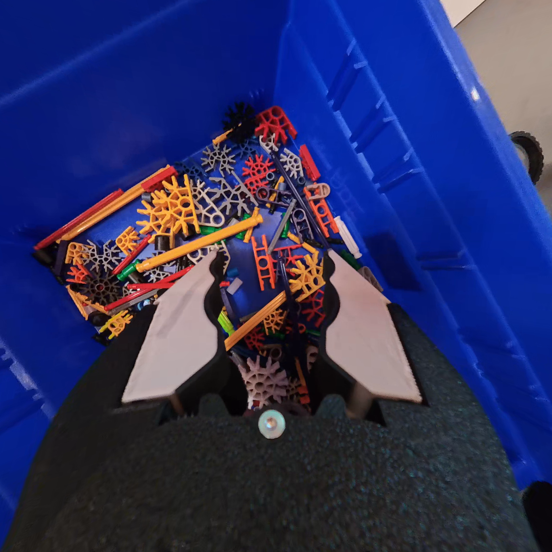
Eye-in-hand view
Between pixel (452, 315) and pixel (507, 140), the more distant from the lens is pixel (452, 315).
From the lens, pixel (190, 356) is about 0.071 metres away.
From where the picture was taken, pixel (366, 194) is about 0.128 metres away.
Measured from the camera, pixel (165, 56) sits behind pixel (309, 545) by 0.058 metres.
